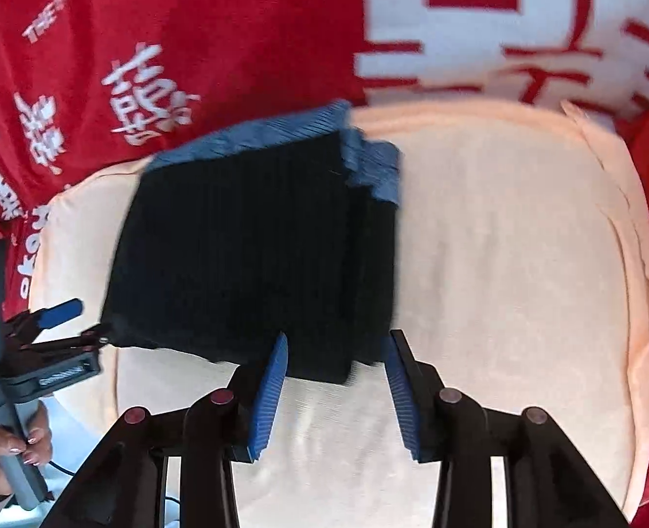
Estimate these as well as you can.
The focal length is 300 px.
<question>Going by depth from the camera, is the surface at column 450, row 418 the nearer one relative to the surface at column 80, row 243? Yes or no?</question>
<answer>Yes.</answer>
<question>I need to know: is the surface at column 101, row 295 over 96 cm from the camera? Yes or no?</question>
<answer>No.</answer>
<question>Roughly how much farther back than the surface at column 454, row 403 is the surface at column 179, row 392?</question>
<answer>23.0 cm.</answer>
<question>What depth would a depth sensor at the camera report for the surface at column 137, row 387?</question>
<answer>32.3 cm.</answer>
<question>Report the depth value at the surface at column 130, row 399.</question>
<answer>32.4 cm.</answer>
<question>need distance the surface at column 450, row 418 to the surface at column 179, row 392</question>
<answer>33.3 cm.</answer>
